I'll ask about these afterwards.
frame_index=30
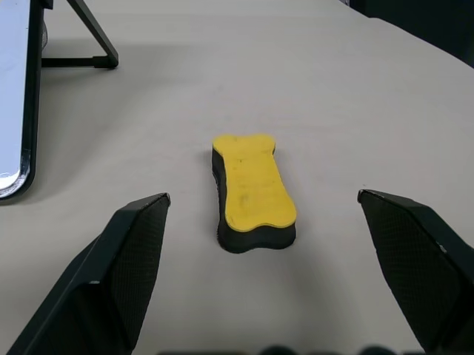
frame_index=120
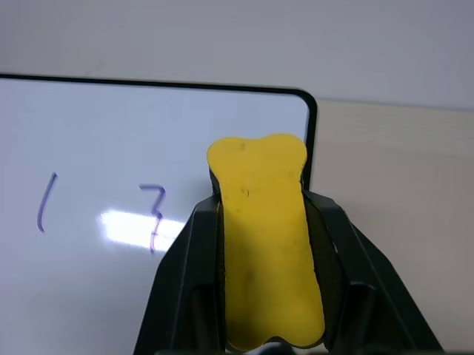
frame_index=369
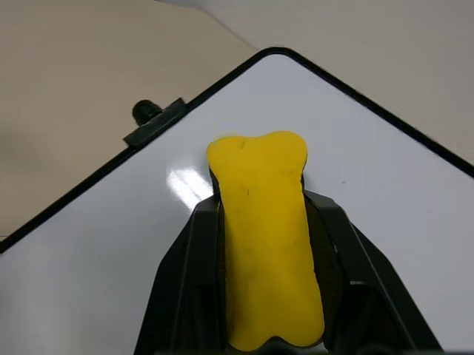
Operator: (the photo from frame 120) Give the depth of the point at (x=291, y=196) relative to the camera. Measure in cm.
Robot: 9 cm.
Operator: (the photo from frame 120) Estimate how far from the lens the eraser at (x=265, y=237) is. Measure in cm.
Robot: 9 cm.
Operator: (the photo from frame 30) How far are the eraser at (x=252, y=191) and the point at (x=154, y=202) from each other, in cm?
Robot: 6 cm.
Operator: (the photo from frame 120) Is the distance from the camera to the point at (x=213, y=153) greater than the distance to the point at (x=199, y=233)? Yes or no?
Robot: Yes.
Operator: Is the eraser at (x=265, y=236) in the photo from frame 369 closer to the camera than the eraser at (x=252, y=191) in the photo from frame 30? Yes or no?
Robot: Yes.
